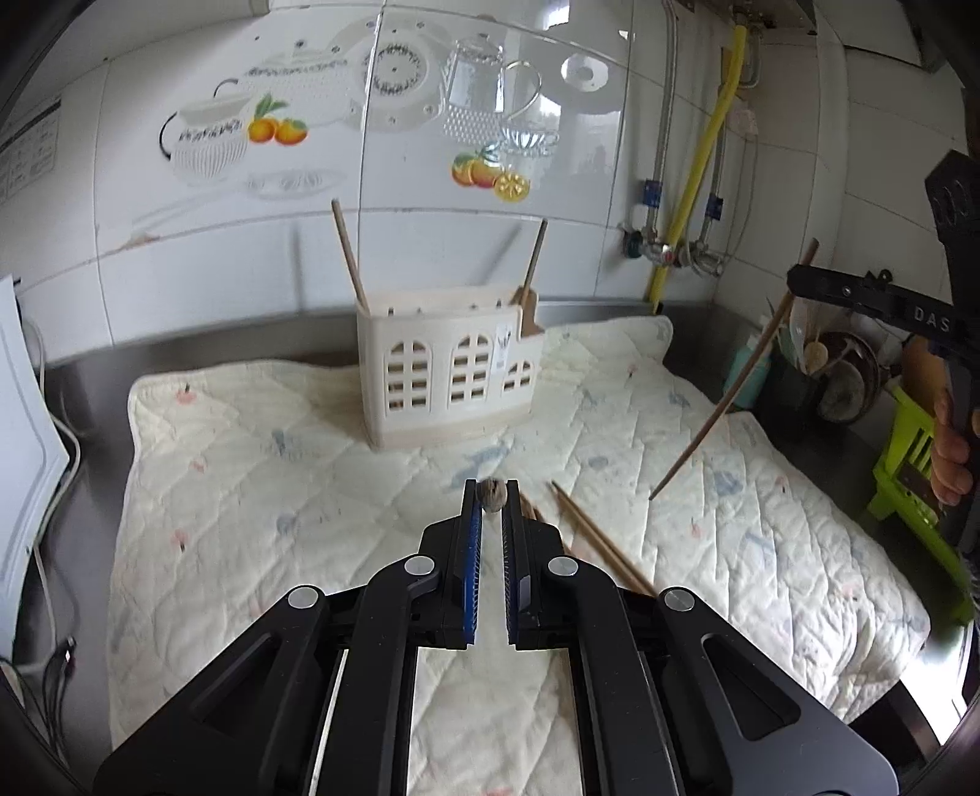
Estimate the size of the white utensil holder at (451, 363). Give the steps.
Real size ≈ 15.6 cm
Opposite edges: (448, 289), (456, 438)
Size in pixels = √((456 - 448)² + (438 - 289)²) = 149 px
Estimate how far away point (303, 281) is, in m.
0.362
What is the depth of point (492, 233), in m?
0.424
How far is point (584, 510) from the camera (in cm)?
32.6
